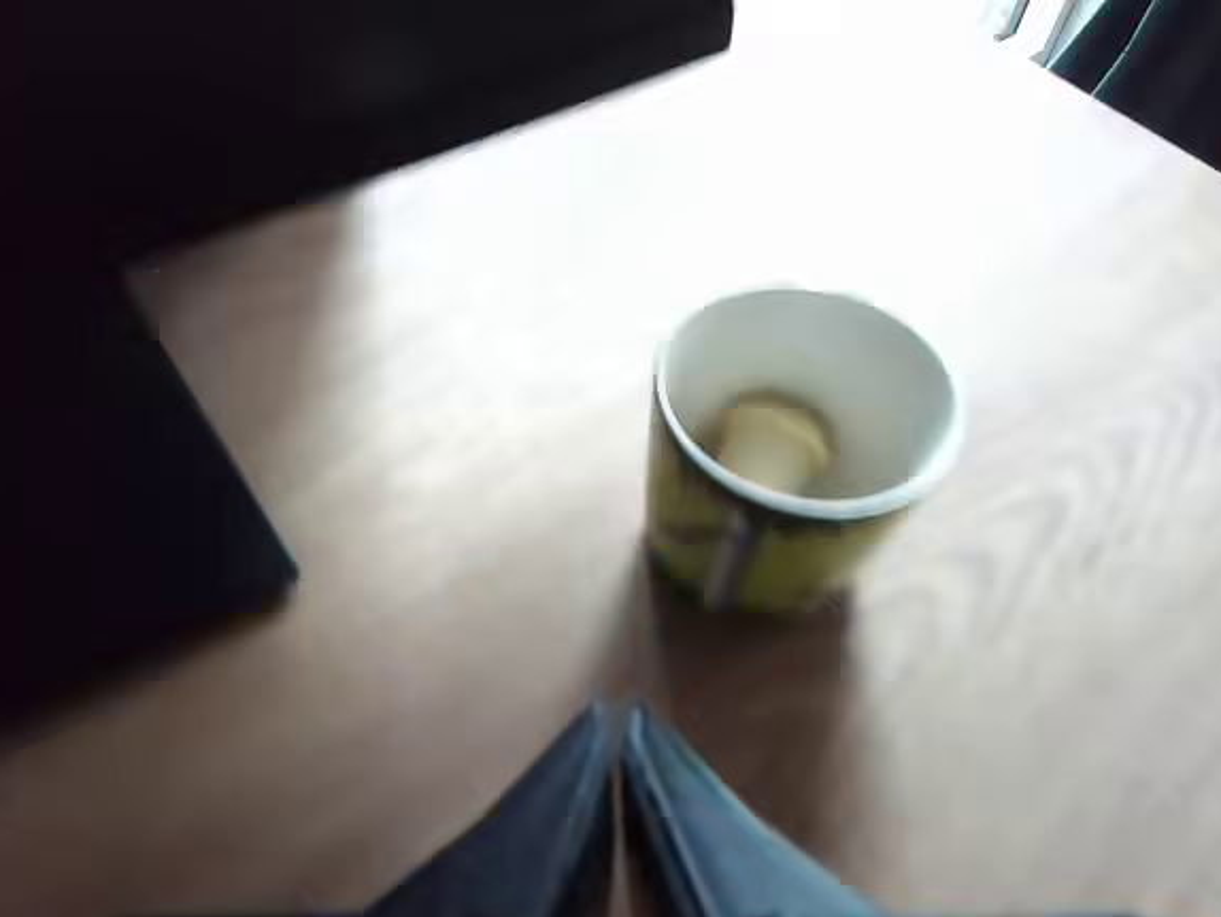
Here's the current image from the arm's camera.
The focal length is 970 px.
Is the cup's width under 40 mm? Yes or no? Answer: No.
